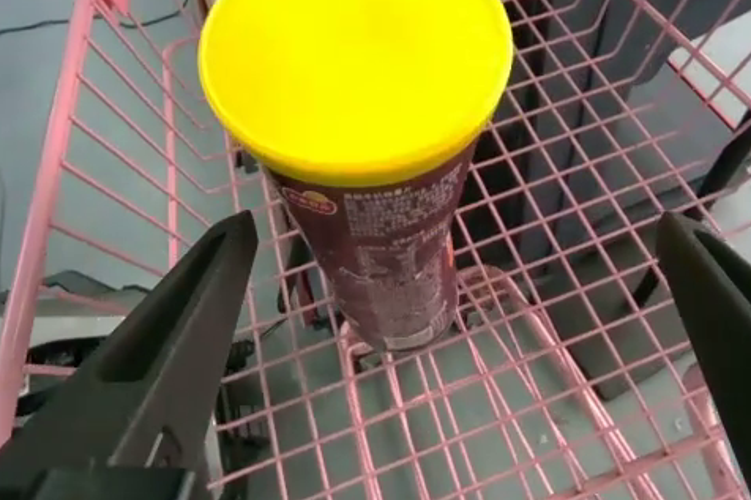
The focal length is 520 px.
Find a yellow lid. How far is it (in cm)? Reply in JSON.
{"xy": [357, 51], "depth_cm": 11.9}
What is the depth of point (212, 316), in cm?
10.0
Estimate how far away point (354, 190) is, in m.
0.12
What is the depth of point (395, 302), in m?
0.19
